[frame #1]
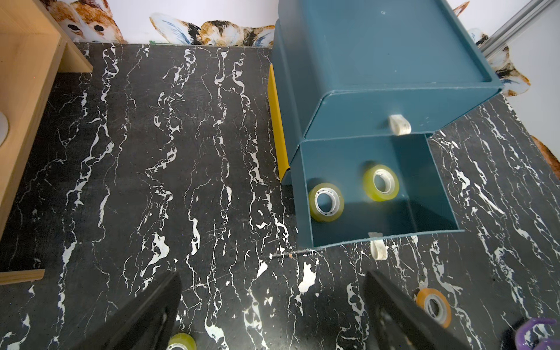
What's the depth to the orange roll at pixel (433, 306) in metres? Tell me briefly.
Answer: Estimated at 0.322 meters.
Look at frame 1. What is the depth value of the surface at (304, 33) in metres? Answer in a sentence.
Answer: I'd estimate 0.198 meters.
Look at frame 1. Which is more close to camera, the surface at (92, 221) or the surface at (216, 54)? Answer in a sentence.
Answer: It looks like the surface at (92, 221) is nearer.
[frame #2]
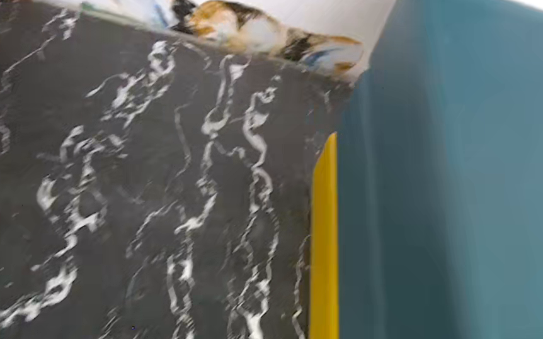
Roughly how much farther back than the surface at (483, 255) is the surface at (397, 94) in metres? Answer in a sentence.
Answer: The surface at (397, 94) is farther by 0.078 meters.
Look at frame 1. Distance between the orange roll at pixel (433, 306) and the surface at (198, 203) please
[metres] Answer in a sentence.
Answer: They're about 0.421 meters apart.
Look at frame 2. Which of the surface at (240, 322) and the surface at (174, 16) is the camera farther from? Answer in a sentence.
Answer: The surface at (174, 16) is the farther one.
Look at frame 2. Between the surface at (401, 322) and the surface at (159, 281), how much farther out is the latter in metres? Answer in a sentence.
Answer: The surface at (159, 281) is farther by 0.163 meters.
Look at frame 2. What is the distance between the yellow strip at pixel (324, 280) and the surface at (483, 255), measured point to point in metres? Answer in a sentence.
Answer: My estimate is 0.175 meters.
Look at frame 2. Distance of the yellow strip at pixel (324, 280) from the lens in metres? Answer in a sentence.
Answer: The yellow strip at pixel (324, 280) sits about 0.320 meters away.
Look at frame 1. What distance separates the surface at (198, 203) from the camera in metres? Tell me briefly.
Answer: 0.332 meters or so.
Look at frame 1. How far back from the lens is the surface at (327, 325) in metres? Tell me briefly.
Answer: 0.295 meters from the camera.
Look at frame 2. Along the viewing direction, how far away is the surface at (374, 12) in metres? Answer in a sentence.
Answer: The surface at (374, 12) sits about 0.458 meters away.
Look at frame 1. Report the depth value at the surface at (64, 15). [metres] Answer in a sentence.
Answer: It's roughly 0.398 meters from the lens.
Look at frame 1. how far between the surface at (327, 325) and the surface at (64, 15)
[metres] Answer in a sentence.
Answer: It comes to 0.732 meters.
